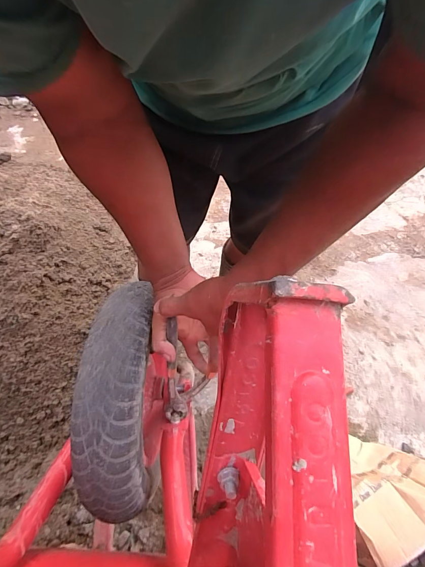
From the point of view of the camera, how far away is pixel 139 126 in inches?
13.88

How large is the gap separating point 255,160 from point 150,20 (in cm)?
31.4

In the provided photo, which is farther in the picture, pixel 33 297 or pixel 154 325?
pixel 33 297

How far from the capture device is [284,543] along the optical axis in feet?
0.415

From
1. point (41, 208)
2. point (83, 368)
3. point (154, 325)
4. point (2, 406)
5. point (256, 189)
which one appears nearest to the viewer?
point (83, 368)

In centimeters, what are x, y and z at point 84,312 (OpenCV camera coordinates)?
(-37.8, 8.2, 94.3)

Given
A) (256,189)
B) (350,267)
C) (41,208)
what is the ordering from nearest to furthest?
(256,189) → (41,208) → (350,267)

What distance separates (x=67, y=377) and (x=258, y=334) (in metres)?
0.810

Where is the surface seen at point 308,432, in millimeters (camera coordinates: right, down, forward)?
(39, 61, 135)

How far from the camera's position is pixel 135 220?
0.389 meters

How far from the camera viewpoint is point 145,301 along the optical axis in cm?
46.6

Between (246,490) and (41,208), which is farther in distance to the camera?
(41,208)

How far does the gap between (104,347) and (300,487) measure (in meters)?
0.316

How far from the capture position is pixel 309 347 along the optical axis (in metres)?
0.145

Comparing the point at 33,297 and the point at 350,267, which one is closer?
the point at 33,297

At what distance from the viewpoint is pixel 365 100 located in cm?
25.0

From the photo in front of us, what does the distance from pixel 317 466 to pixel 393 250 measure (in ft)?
4.075

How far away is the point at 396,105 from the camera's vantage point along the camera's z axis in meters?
0.234

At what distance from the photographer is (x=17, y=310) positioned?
2.703ft

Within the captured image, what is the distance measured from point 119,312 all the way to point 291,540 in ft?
1.142

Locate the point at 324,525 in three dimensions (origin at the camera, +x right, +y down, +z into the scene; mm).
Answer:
(43, 92, 128)

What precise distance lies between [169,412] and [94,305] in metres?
0.568

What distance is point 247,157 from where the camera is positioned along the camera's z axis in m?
0.468
